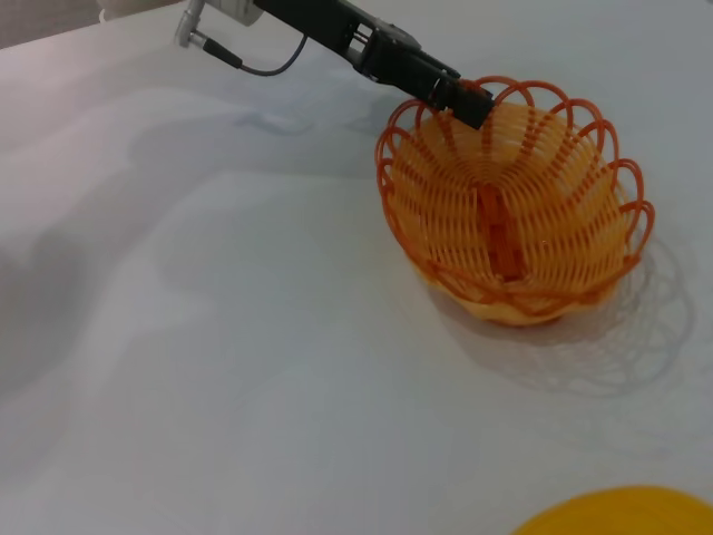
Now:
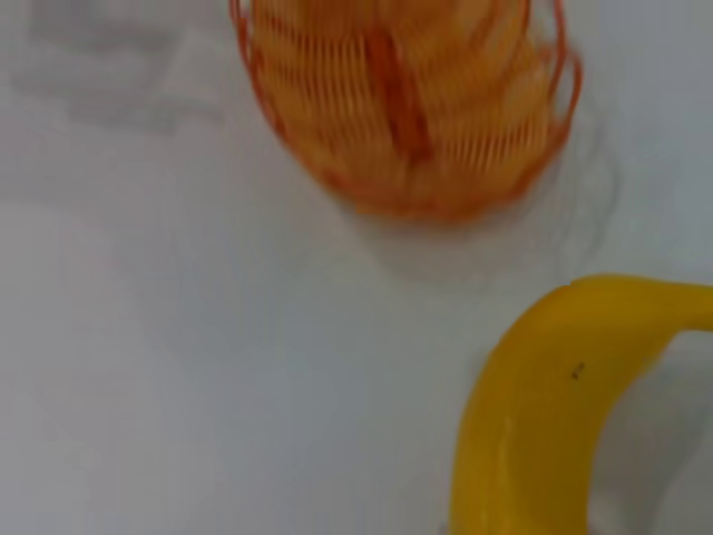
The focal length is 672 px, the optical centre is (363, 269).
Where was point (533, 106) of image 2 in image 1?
[615, 245]
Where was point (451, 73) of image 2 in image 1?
[548, 221]
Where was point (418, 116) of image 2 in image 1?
[515, 250]
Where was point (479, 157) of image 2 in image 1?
[565, 284]
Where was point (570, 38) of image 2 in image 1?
[657, 207]
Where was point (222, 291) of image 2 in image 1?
[329, 361]
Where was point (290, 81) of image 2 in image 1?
[412, 210]
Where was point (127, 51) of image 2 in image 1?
[291, 188]
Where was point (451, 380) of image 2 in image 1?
[518, 459]
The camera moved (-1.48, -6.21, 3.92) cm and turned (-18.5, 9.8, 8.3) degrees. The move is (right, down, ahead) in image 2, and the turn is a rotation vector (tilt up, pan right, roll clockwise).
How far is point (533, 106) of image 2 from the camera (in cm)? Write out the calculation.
Match in image 1: (615, 245)
Lens distortion: small
With the camera's turn undone = (615, 245) rotated by (18.5, -9.8, -8.3) degrees = (481, -6)
Disparity in y = -6 - 106 = -112 px
Pixels from centre = -6 - 269 = -275 px
Depth = (focal length × move down - pixels from centre × move ahead) / disparity = (672 × (-6.21) - (-275) × 3.92) / (-112) = (-4173.12 - (-1078)) / (-112) = -3095.12 / (-112) = 27.6 cm
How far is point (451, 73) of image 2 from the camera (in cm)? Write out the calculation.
Match in image 1: (548, 221)
Lens distortion: small
With the camera's turn undone = (548, 221) rotated by (18.5, -9.8, -8.3) degrees = (413, -25)
Disparity in y = -25 - 73 = -98 px
Pixels from centre = -25 - 269 = -294 px
Depth = (focal length × move down - pixels from centre × move ahead) / disparity = (672 × (-6.21) - (-294) × 3.92) / (-98) = (-4173.12 - (-1152.48)) / (-98) = -3020.64 / (-98) = 30.8 cm
